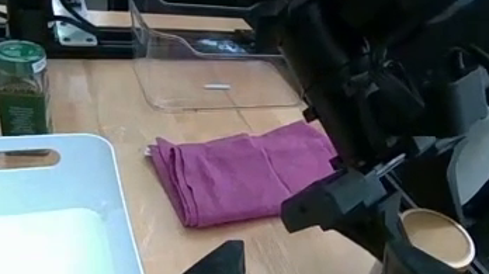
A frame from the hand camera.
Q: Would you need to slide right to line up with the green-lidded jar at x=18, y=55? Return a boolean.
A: false
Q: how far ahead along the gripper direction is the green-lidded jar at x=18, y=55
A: The axial distance from the jaws to the green-lidded jar at x=18, y=55 is 33 centimetres.
